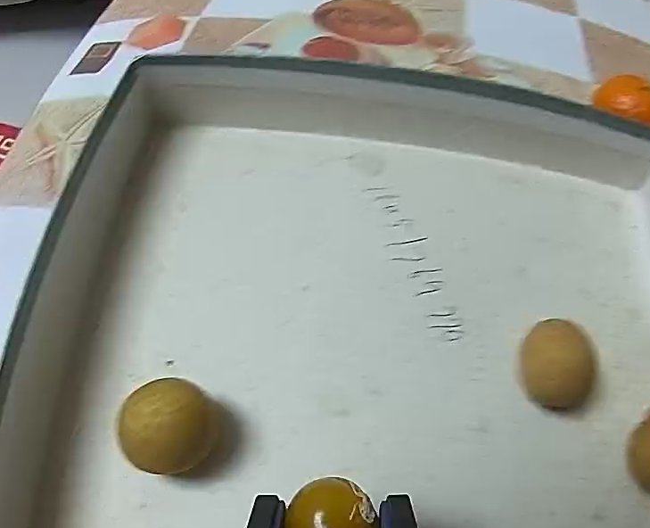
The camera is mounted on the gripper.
Report the depth value at point (375, 340).
16.7 cm.
If I'm looking through this camera, how far away is point (539, 518)?
Point (539, 518) sits about 13.9 cm away.
Point (77, 498) — depth?
I'd estimate 14.0 cm.
Find the depth of point (612, 495).
Depth: 14.2 cm.
